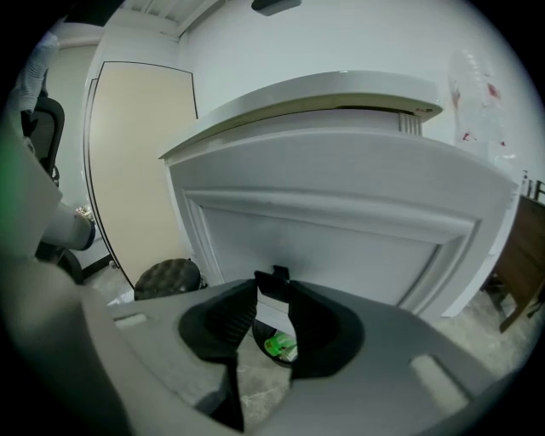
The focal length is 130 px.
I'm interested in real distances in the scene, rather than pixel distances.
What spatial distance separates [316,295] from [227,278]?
0.385 feet

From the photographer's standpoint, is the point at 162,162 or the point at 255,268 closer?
the point at 255,268

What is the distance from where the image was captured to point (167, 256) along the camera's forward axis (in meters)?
0.758

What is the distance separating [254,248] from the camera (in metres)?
0.114

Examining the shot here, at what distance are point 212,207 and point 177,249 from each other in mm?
1011

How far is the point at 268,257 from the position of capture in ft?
0.366

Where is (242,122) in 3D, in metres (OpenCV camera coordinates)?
(-0.078, -0.234, 0.270)

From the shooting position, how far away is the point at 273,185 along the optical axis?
0.089 meters

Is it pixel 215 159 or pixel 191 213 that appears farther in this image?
pixel 191 213

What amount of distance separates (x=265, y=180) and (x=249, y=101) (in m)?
0.253

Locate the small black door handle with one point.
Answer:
(274, 274)

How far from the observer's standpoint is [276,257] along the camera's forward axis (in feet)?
0.355

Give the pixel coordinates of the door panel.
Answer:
[341, 229]

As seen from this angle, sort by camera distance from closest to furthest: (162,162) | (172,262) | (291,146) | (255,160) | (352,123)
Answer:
(291,146), (255,160), (352,123), (172,262), (162,162)

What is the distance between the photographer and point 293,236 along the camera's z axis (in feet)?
0.325

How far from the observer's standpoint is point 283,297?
96 mm

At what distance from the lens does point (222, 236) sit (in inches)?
4.92

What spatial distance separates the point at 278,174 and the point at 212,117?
1.116 feet

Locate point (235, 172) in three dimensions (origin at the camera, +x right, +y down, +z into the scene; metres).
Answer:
(-0.029, -0.034, 0.093)
